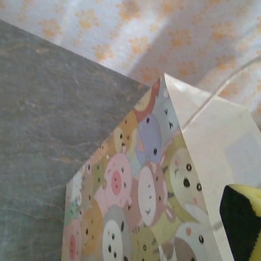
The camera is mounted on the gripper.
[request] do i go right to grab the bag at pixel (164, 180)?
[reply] Yes
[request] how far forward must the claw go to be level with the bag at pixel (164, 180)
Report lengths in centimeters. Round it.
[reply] 10 centimeters
